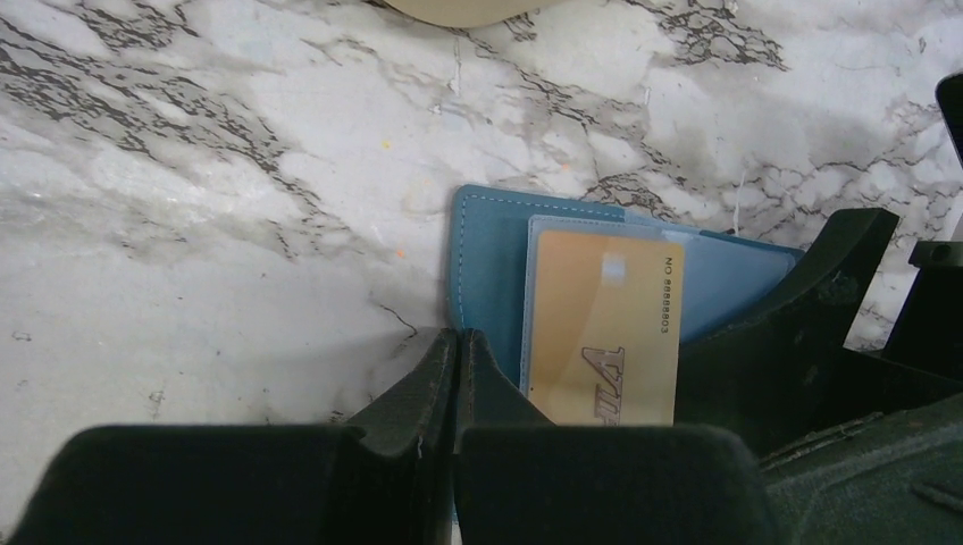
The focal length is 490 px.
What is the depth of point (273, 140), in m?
0.132
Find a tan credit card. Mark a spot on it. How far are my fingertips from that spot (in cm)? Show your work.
Where the fingertips would meet: at (462, 340), depth: about 14.9 cm
Tan credit card: at (603, 363), depth: about 15.6 cm
Ahead = object depth - fingertip depth = 15.6 - 14.9 = 0.7 cm
Right of the fingertips: about 4.5 cm
Down from the fingertips: about 0.8 cm
Straight-line distance = sqrt(ahead^2 + right^2 + down^2) = sqrt(0.7^2 + 4.5^2 + 0.8^2) = 4.6 cm
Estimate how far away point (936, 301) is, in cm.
16.5
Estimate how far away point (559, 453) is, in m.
0.033
